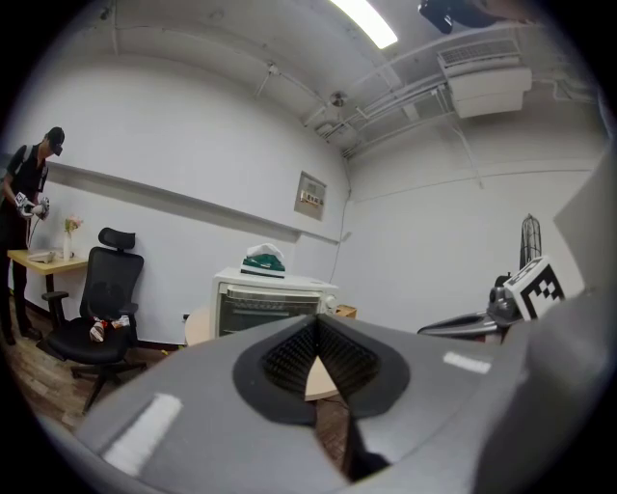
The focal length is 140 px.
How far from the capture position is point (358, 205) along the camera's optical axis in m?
2.039

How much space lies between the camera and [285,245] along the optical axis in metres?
1.683

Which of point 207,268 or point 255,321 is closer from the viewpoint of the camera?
point 255,321

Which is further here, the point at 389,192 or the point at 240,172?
the point at 389,192

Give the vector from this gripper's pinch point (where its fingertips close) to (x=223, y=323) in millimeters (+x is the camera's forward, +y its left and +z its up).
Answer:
(270, 280, -188)

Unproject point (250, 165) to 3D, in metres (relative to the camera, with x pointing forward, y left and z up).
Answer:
(1.289, 0.611, 0.811)

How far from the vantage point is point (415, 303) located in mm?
1232

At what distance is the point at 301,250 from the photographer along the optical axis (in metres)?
1.726

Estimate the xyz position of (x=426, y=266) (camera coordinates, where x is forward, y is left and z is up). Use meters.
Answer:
(1.231, -1.162, -0.209)

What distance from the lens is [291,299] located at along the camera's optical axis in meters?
0.418

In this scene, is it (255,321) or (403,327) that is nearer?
(255,321)

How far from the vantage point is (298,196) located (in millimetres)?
1682

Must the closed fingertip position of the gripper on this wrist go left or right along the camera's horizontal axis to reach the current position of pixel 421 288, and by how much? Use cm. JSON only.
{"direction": "right", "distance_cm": 110.0}

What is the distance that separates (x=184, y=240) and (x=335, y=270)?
6.010 ft

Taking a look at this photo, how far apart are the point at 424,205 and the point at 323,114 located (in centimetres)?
175.4

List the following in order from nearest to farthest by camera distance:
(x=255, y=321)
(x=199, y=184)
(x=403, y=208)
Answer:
(x=255, y=321), (x=199, y=184), (x=403, y=208)

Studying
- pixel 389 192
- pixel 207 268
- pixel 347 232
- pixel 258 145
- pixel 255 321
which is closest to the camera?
pixel 255 321

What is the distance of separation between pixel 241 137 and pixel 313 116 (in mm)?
1041

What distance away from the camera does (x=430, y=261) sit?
3.973 ft

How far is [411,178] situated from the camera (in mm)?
1493

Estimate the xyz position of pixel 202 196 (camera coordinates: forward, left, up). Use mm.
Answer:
(1031, 916, 422)

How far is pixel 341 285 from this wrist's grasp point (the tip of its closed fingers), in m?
1.935

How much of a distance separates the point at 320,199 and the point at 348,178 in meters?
0.795

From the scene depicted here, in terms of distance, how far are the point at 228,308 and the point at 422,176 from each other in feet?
6.991

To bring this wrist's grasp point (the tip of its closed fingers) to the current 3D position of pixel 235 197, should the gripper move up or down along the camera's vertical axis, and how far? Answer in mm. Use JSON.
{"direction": "up", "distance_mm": 503}

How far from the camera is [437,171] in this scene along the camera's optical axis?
1.247 metres

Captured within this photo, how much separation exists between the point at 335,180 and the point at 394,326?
2.076m
